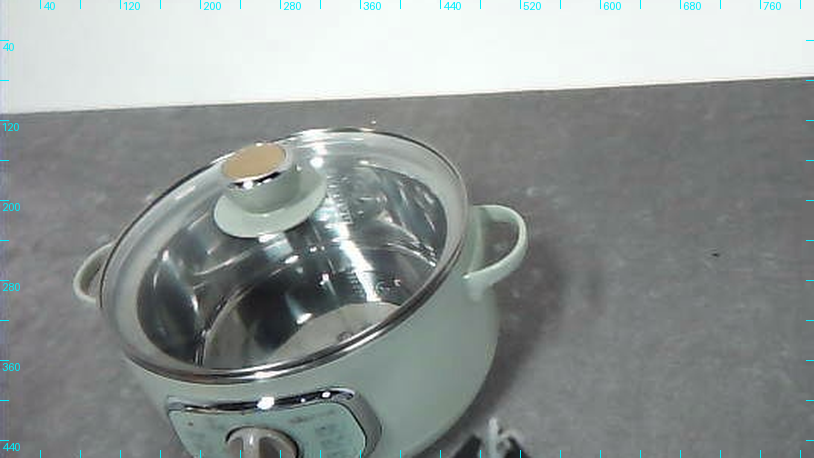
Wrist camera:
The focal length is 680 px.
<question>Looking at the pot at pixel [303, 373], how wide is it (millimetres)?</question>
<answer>219</answer>
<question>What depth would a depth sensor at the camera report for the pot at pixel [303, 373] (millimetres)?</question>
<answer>365</answer>
